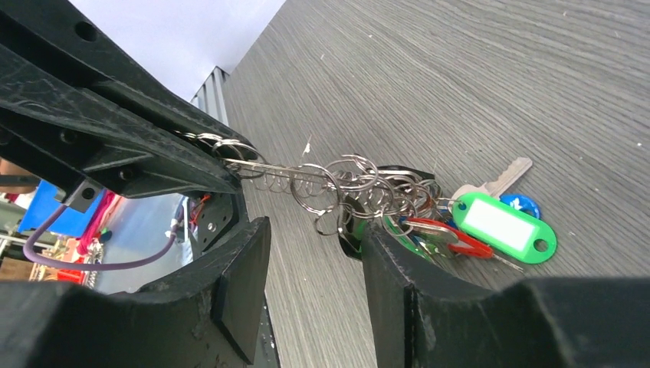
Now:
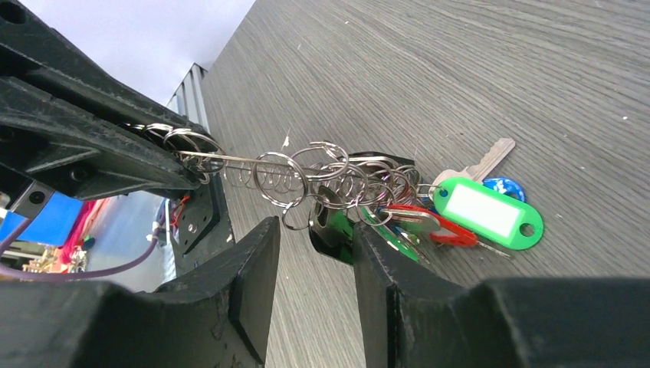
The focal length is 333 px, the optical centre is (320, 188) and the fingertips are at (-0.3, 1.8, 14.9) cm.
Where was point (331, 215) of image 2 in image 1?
[357, 223]
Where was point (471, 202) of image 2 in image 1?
[488, 216]
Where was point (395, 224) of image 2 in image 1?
[415, 234]
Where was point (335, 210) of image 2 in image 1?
[362, 219]
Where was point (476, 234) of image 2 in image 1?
[491, 247]
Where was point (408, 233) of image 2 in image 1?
[426, 242]
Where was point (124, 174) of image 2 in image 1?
[169, 176]
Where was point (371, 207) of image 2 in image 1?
[394, 217]
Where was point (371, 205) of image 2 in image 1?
[394, 216]
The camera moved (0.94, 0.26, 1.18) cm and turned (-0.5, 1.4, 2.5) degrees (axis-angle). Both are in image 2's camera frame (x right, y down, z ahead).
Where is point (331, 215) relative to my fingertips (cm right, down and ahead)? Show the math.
Same point in image 1: (357, 223)
Lens distortion: small
Corrected for the turn = (357, 223) rotated by (0.5, -1.4, -2.5) degrees = (350, 219)
Parallax in x = 350 − 331 = 19 px
Pixels from centre = 350 − 320 = 30 px
Depth = (focal length × move right − pixels from centre × move ahead) / parallax = (333 × 0.94 − 30 × 1.18) / 19 = (313.02 − 35.4) / 19 = 277.62 / 19 = 14.6 cm
Right of the camera = (x − centre x) × depth / focal length = (331 − 320) × 14.6 / 333 = 0.5 cm
Down from the camera = (y − centre y) × depth / focal length = (215 − 188) × 14.6 / 333 = 1.2 cm
Offset = (right, down, depth) − fingertips = (0.5, 1.2, 14.6) − (-0.3, 1.8, 14.9) = (0.8, -0.6, -0.3) cm
Would closing now pinch that exact spot? yes
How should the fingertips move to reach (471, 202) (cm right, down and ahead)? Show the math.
Same point in image 1: (488, 216)
Lens distortion: small
Corrected for the turn = (488, 216) rotated by (0.5, -1.4, -2.5) degrees = (479, 206)
Parallax in x = 479 − 471 = 8 px, too small to triangulate
Estimated depth ≈ 15.6 cm
Right of the camera = (x − centre x) × depth / focal length = (471 − 320) × 15.6 / 333 = 7.1 cm
Down from the camera = (y − centre y) × depth / focal length = (202 − 188) × 15.6 / 333 = 0.7 cm
Offset = (right, down, depth) − fingertips = (7.1, 0.7, 15.6) − (-0.3, 1.8, 14.9) = (7.4, -1.1, 0.7) cm
Would closing now pinch that exact spot? no
